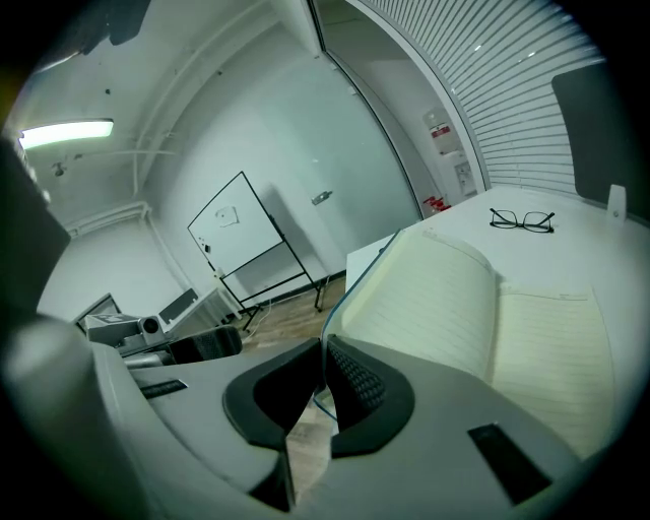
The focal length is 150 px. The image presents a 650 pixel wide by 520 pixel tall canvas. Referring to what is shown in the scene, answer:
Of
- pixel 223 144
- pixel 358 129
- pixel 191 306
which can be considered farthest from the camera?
pixel 191 306

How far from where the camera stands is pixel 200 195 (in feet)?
5.800

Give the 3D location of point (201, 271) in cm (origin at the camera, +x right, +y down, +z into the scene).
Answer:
(-224.1, 21.6, 232.5)

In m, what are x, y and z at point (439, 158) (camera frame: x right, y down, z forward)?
(1.161, -1.035, 1.197)

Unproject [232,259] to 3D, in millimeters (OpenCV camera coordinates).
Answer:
(-1189, -2, 1771)

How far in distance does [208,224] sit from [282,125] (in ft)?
4.638

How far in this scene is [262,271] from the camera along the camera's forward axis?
2063 millimetres

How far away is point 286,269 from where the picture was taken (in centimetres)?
200.2

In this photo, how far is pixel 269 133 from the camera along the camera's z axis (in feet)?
4.547

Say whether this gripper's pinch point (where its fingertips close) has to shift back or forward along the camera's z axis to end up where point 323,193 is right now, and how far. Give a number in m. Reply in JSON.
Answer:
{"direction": "forward", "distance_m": 1.292}

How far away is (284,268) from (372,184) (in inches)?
56.99

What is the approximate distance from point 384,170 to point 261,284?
2.113 metres

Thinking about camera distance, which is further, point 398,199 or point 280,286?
point 280,286

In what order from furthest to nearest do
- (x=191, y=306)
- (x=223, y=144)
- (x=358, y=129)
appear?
(x=191, y=306), (x=223, y=144), (x=358, y=129)

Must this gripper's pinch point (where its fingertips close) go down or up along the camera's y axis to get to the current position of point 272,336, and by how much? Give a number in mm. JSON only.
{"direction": "down", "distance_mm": 852}

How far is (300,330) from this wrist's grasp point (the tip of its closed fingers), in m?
1.597

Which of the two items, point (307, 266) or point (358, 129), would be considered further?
point (307, 266)

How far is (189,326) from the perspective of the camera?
205.7cm

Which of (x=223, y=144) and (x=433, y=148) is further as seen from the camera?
(x=223, y=144)

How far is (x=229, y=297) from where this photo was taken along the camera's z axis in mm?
2457

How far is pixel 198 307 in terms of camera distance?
84.73 inches

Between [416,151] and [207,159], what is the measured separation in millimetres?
2564

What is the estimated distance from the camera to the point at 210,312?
2478 mm

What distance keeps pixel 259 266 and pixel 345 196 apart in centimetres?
146.2

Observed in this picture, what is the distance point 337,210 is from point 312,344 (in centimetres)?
146.4

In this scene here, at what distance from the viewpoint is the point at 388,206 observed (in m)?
1.349

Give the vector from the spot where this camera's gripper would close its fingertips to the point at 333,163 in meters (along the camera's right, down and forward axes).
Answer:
(0.076, -0.931, 1.154)
